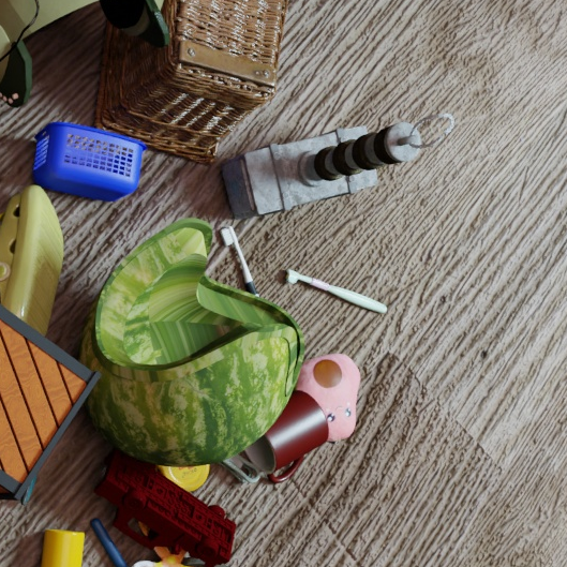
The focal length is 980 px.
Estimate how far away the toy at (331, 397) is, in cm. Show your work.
Opposite edges: (329, 354), (329, 441)
Physical size: about 10.9 cm
Size in the image = 441 - 354 = 87 px
Depth = focal length * physical size / size in the image = 980 * 10.9 / 87 = 122.8 cm
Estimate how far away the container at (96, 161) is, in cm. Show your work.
Opposite edges: (35, 152), (140, 172)
Physical size: about 11.9 cm
Size in the image = sqrt((140 - 35)^2 + (172 - 152)^2) = 107 px
Depth = focal length * physical size / size in the image = 980 * 11.9 / 107 = 109.0 cm
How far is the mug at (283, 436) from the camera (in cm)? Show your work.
Opposite edges: (318, 403), (261, 471)
Physical size: about 10.6 cm
Size in the image = sqrt((318 - 261)^2 + (471 - 403)^2) = 89 px
Depth = focal length * physical size / size in the image = 980 * 10.6 / 89 = 116.7 cm
